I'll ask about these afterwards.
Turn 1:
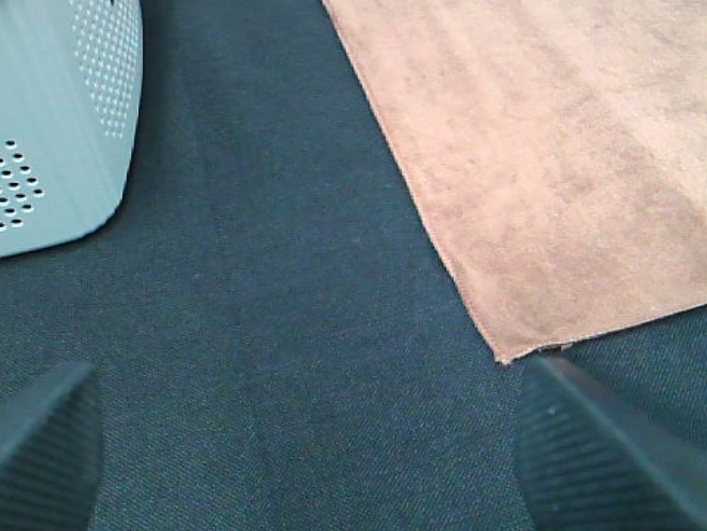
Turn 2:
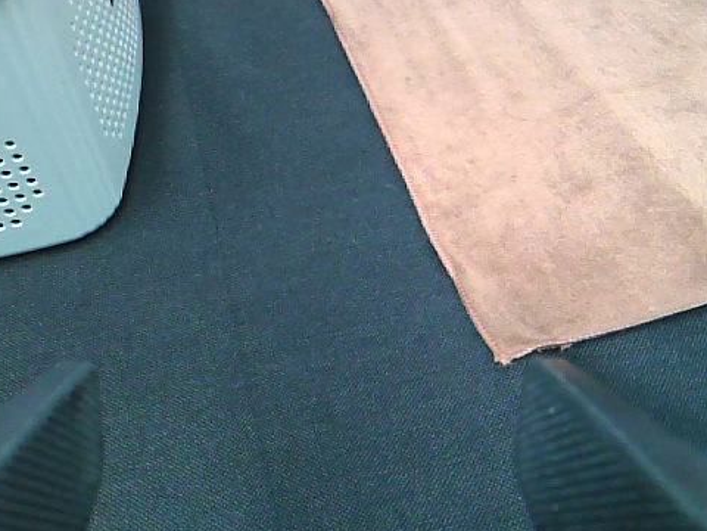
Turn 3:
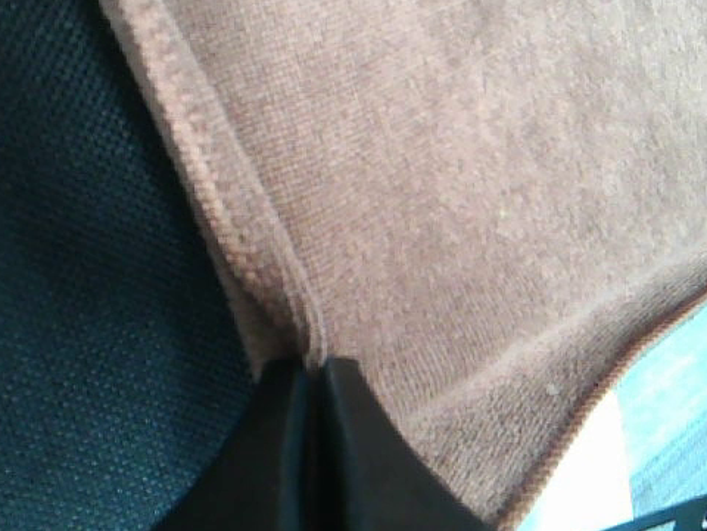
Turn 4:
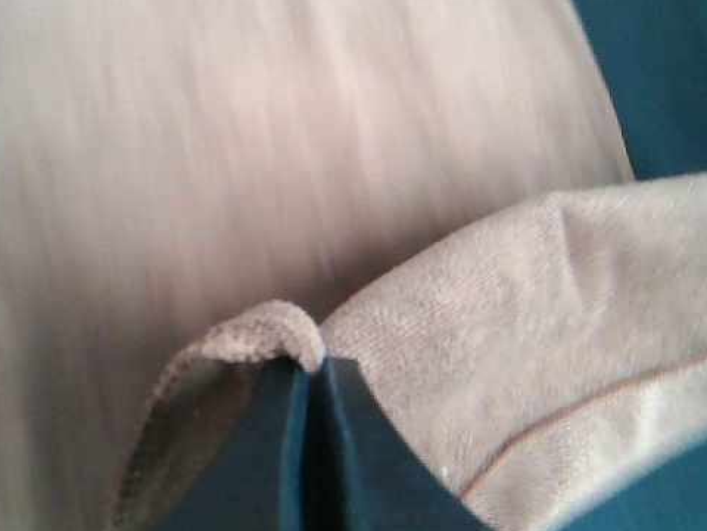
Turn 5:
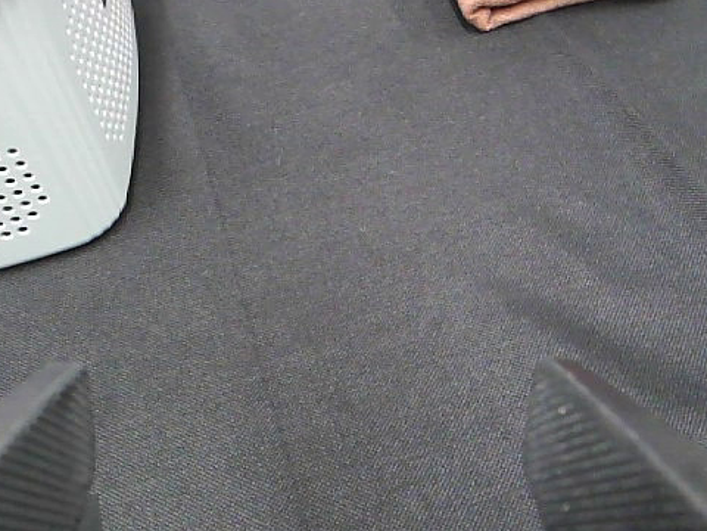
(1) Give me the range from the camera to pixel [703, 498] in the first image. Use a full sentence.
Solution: The depth of pixel [703, 498] in the first image is 8 cm.
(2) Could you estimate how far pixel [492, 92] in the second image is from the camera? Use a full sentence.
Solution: The distance between the lens and pixel [492, 92] in the second image is 52 cm.
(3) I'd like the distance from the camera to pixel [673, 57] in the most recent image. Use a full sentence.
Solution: Pixel [673, 57] in the most recent image has a depth from the camera of 52 cm.
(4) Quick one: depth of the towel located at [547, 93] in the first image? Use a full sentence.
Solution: From the look of it, the towel located at [547, 93] in the first image is 52 cm from the camera.
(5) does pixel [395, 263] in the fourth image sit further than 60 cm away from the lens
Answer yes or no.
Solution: No
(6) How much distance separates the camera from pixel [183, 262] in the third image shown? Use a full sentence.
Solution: From the lens, pixel [183, 262] in the third image shown is about 14 cm away.
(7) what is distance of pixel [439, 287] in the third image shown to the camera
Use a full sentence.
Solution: From the lens, pixel [439, 287] in the third image shown is about 17 cm away.
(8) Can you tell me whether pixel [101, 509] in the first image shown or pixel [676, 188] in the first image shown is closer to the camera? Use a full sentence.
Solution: Between pixel [101, 509] in the first image shown and pixel [676, 188] in the first image shown, the one closer to the camera is pixel [101, 509] in the first image shown.
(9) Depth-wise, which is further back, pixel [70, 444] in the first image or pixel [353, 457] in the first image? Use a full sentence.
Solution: Between pixel [70, 444] in the first image and pixel [353, 457] in the first image, the one lying at greater depth is pixel [353, 457] in the first image.
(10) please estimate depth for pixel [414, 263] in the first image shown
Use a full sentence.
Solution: Seen from the camera, pixel [414, 263] in the first image shown lies at a depth of 44 cm.
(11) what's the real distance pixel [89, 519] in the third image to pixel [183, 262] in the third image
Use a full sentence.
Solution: In the real scene, pixel [89, 519] in the third image and pixel [183, 262] in the third image are separated by 5 cm, point to point.
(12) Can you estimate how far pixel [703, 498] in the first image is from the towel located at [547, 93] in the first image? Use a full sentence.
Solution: Between the towel located at [547, 93] in the first image and pixel [703, 498] in the first image, the distance is 47 cm.
